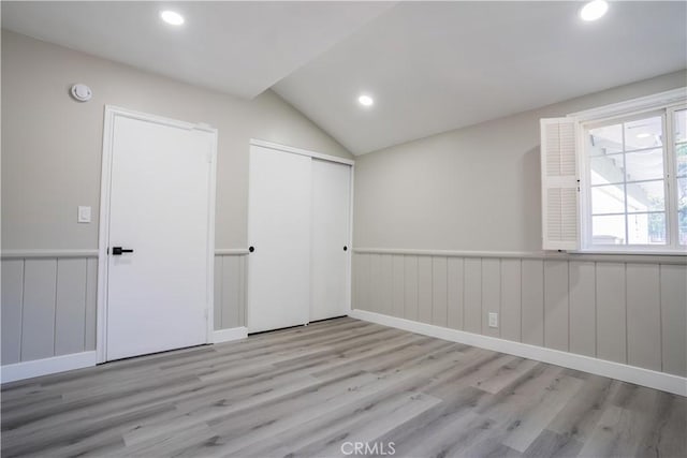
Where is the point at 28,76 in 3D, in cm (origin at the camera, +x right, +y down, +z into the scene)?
(-228, -110, 243)

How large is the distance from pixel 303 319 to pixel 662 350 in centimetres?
323

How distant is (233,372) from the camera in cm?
256

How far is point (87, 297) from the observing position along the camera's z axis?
2637mm

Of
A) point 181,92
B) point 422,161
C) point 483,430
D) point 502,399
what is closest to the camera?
point 483,430

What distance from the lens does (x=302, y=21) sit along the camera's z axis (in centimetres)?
233

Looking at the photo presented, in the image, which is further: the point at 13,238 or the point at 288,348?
the point at 288,348

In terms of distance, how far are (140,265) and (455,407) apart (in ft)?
8.75

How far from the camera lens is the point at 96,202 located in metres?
2.68

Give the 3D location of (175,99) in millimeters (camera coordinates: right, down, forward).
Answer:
(-1557, -1204, 3117)

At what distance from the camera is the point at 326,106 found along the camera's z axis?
384cm

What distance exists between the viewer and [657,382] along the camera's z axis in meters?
2.36

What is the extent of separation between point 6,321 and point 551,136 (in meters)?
4.32

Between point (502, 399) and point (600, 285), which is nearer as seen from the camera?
point (502, 399)

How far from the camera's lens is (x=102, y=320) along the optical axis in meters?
2.68

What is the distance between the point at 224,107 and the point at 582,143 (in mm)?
3313

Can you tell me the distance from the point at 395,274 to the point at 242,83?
2682mm

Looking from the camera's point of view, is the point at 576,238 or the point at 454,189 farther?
the point at 454,189

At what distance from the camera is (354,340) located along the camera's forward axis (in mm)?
3482

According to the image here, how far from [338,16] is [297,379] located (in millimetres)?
2554

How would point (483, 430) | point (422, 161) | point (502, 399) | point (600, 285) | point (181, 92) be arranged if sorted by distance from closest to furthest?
point (483, 430) → point (502, 399) → point (600, 285) → point (181, 92) → point (422, 161)

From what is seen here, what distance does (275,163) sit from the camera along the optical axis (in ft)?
12.6

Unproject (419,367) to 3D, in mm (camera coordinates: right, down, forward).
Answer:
(616, 1127, 2738)
